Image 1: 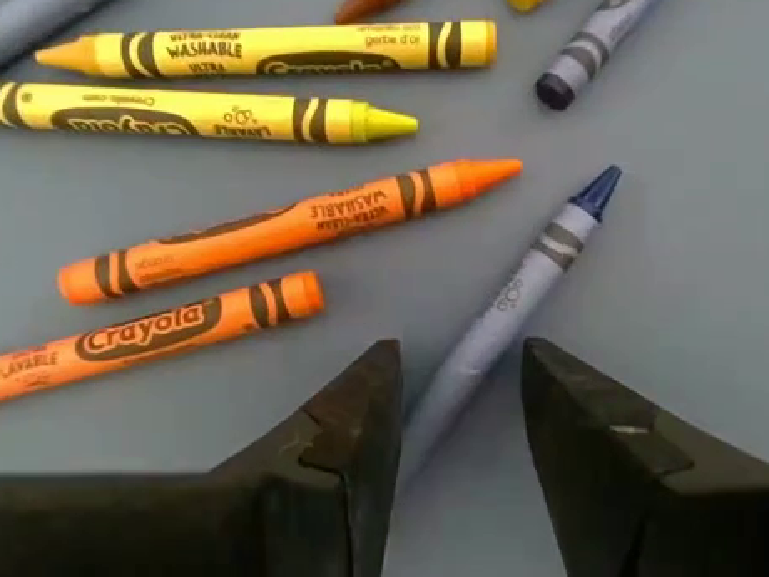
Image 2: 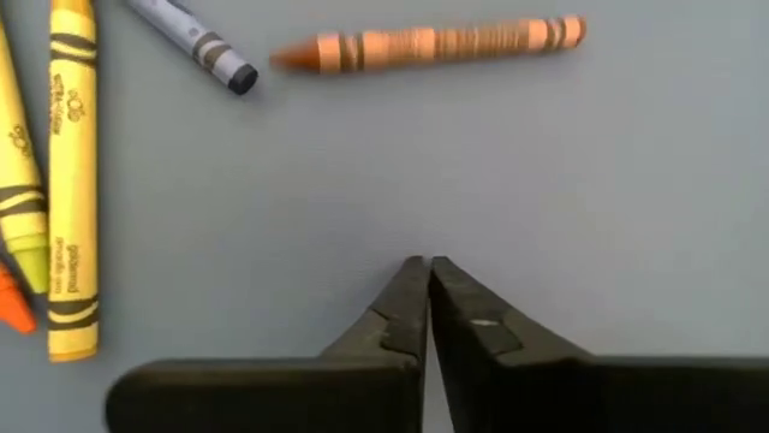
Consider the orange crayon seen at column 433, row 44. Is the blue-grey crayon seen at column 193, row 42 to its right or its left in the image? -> left
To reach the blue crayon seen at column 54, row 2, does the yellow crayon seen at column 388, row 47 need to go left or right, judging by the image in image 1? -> left
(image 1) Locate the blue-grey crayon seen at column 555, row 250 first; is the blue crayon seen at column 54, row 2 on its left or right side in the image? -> left
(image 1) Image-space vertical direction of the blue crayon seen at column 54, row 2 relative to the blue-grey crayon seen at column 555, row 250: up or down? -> up
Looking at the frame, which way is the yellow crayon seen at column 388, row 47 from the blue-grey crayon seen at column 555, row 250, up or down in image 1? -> up
